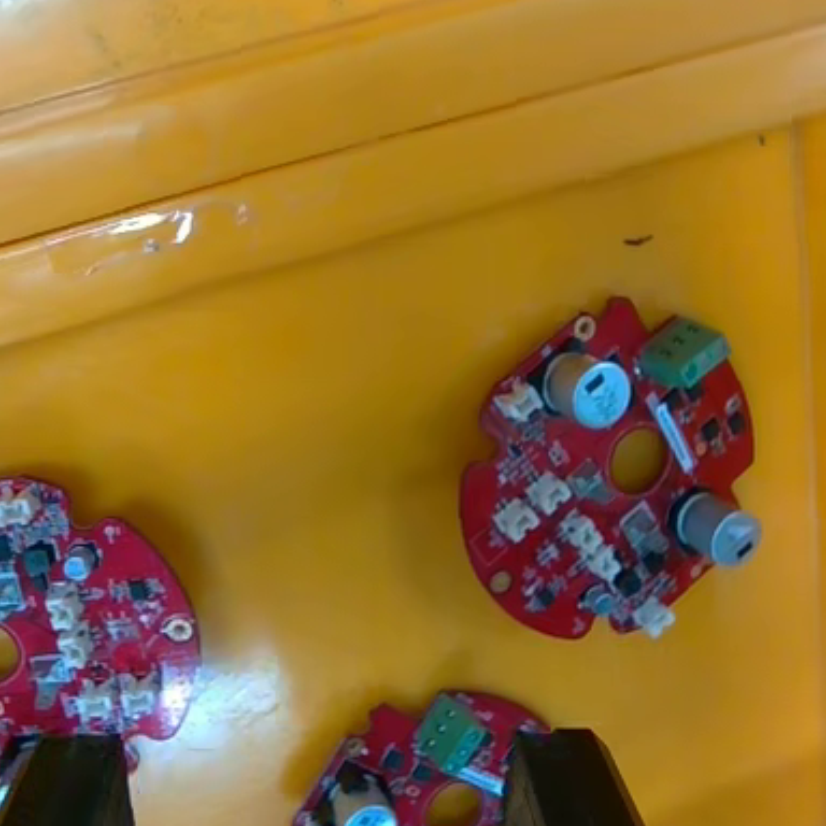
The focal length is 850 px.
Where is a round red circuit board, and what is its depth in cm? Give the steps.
Position in the image: (710, 431)
Edge pixels: (540, 628), (660, 329)
Apparent size = √((660 - 540)² + (628 - 329)²) = 322 px
Physical size ≈ 8.6 cm
Depth = focal length · physical size / apparent size = 850 · 8.6 / 322 = 22.7 cm
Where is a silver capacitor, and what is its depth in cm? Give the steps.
Position in the image: (590, 392)
Edge pixels: (545, 378), (630, 404)
Apparent size = √((630 - 545)² + (404 - 378)²) = 89 px
Physical size ≈ 2.1 cm
Depth = focal length · physical size / apparent size = 850 · 2.1 / 89 = 20.1 cm
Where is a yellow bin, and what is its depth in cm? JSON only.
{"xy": [112, 149], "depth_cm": 12.7}
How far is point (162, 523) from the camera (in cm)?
21.6
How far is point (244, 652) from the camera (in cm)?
23.2
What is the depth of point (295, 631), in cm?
23.3
